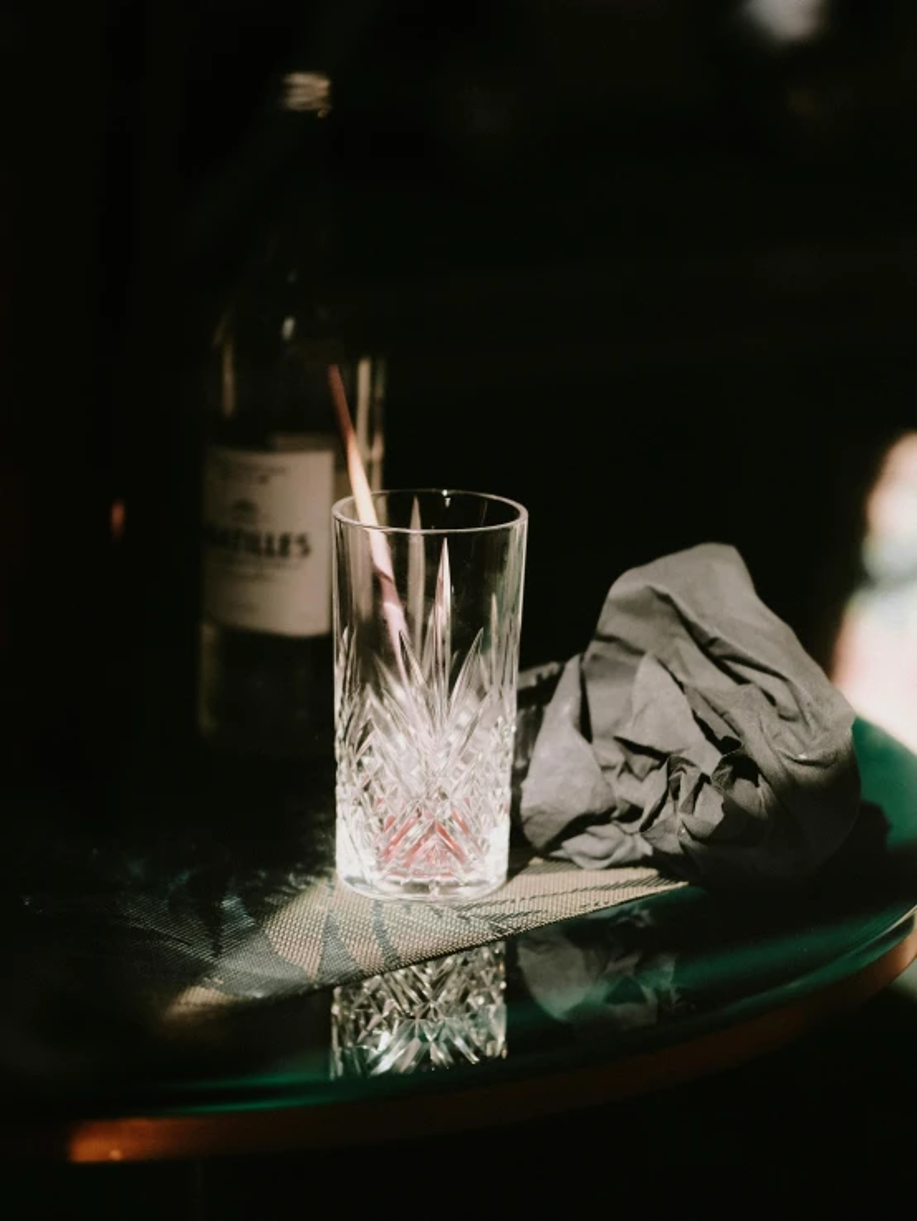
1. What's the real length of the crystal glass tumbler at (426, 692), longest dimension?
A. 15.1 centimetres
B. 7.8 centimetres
A.
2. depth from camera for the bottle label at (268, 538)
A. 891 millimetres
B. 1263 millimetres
A.
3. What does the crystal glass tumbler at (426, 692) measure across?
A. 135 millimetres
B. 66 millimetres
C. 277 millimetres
B.
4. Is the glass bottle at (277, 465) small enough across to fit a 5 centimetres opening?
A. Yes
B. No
B.
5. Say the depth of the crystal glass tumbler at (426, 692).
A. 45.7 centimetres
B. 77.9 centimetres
B.
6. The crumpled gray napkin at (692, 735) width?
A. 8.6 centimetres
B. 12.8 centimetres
B.
